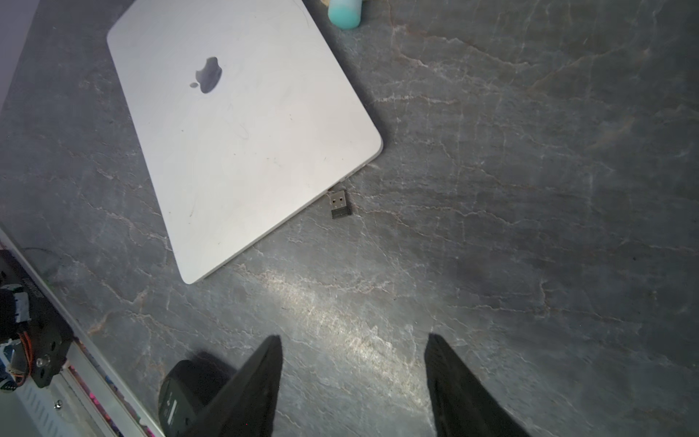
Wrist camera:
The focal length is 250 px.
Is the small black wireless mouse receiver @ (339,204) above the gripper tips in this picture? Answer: Yes.
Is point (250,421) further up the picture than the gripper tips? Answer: No.
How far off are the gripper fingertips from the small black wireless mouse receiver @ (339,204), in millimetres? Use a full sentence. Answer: The gap from the gripper tips to the small black wireless mouse receiver @ (339,204) is around 109 mm.
